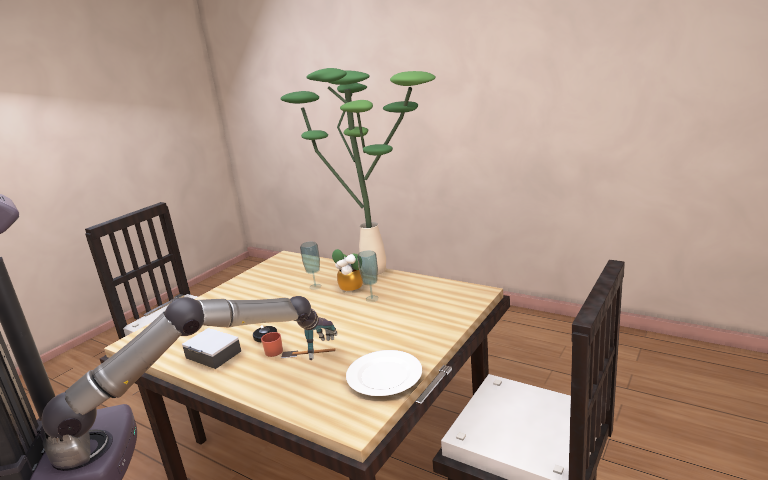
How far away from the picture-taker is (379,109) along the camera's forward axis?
141.78 inches

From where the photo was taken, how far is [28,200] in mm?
3320

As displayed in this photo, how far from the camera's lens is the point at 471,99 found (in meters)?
3.23

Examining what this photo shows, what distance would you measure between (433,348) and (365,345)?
239 mm

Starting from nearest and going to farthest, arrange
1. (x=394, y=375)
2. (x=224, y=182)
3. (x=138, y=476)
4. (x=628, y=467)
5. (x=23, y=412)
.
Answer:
(x=23, y=412)
(x=394, y=375)
(x=628, y=467)
(x=138, y=476)
(x=224, y=182)

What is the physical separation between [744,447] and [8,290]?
2.69m

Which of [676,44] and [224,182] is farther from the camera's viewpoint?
[224,182]

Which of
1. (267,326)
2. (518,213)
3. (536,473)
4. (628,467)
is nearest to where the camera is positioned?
(536,473)

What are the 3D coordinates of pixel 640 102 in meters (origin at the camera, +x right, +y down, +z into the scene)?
(1.304, -0.699, 2.741)

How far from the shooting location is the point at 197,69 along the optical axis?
4.22 metres

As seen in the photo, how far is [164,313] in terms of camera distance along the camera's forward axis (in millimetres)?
1368

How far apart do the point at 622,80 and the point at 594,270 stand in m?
1.09

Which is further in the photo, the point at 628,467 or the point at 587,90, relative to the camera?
the point at 587,90

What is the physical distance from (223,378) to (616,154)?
228.8 centimetres

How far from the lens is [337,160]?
12.975 ft

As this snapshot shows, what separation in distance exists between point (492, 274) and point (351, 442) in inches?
91.12

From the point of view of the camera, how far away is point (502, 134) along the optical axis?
10.494ft

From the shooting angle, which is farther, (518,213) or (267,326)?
(518,213)

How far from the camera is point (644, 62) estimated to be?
8.753 feet

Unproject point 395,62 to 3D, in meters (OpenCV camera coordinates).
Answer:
(0.073, -1.123, 3.412)

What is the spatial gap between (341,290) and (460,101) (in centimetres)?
157.1

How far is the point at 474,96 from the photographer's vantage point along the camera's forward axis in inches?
126.32

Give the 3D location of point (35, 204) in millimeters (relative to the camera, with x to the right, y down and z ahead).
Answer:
(-2169, -221, 3356)
